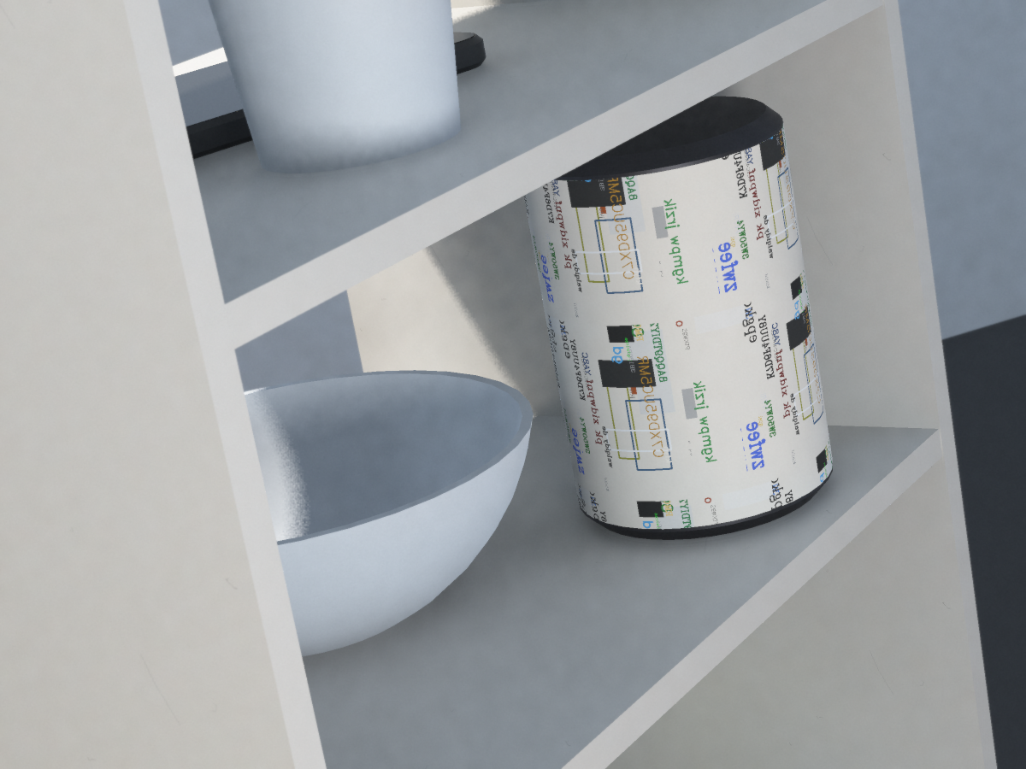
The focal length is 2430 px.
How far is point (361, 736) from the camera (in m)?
0.589
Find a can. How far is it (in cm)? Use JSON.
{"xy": [684, 326], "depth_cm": 65.1}
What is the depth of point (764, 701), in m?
0.793
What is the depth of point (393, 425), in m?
0.715
